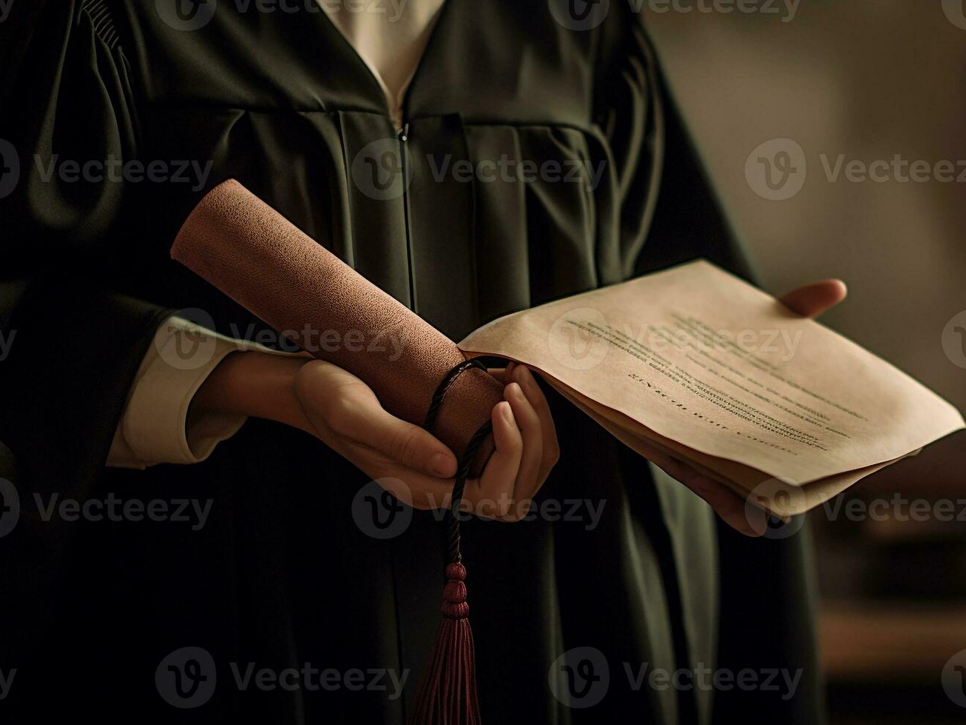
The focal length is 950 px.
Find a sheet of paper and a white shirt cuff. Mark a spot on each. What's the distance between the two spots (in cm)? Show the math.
Sheet of paper: pixel (726, 372), depth ≈ 59.3 cm
White shirt cuff: pixel (174, 396), depth ≈ 60.0 cm
Gap in the image plane ≈ 34.7 cm
Depth gap = 60.0 - 59.3 = 0.7 cm
Total distance = √(gap in the image plane² + depth gap²) = √(34.7² + 0.7²) = 34.7 cm
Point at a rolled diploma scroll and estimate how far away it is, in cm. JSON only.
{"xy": [339, 307], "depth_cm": 53.9}
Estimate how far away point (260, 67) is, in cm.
63.9
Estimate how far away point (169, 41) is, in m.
0.620
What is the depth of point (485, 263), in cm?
68.8
